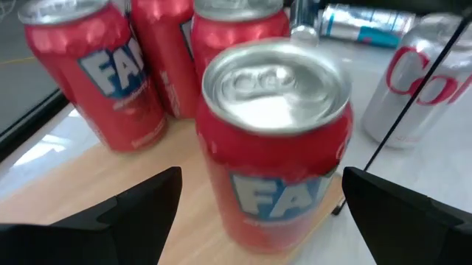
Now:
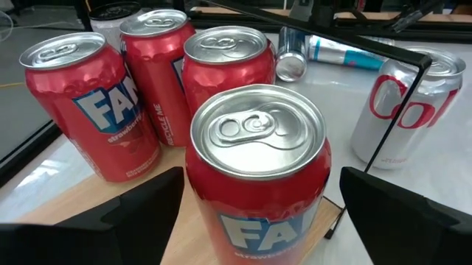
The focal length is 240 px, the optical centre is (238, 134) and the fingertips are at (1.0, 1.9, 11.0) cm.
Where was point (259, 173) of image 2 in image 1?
[276, 129]
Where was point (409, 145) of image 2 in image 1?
[425, 123]
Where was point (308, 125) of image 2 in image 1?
[330, 84]
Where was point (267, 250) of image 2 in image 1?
[278, 217]
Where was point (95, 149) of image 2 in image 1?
[100, 114]
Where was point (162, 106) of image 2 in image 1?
[169, 73]
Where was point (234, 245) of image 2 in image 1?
[244, 211]
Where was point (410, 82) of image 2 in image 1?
[435, 52]
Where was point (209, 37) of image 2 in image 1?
out of view
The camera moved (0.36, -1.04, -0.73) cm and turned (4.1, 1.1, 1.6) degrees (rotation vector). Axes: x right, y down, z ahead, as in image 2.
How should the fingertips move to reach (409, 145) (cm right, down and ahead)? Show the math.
Match in image 1: (425, 123)
Lens distortion: small
With the camera's turn undone = (425, 123) rotated by (-4.1, -1.1, -1.6) degrees = (417, 135)
Disparity in y = 135 − 145 = -10 px
Pixels from centre = 135 − 134 = 1 px
Depth = (focal length × move down − pixels from centre × move ahead) / disparity = (240 × (-1.04) − 1 × (-0.73)) / (-10) = (-249.6 − (-0.73)) / (-10) = -248.87 / (-10) = 24.9 cm
Right of the camera ≈ 18.1 cm
Down from the camera ≈ 1.1 cm
From the fingertips = (right, down, depth) − fingertips = (18.1, 1.1, 24.9) − (1.0, 1.9, 11.0) = (17.1, -0.8, 13.9) cm
Is that point where the fingertips would close? no
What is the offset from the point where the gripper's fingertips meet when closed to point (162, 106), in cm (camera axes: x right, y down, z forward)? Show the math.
Match in image 1: (169, 73)
Lens distortion: small, but there's too little parallax to triangulate reliably
Depth ≈ 21.4 cm
Right of the camera = (x − centre x) × depth / focal length = (162 − 238) × 21.4 / 240 = -6.8 cm
Down from the camera = (y − centre y) × depth / focal length = (106 − 134) × 21.4 / 240 = -2.5 cm
From the fingertips = (right, down, depth) − fingertips = (-6.8, -2.5, 21.4) − (1.0, 1.9, 11.0) = (-7.8, -4.4, 10.4) cm
Is that point where the fingertips would close? no
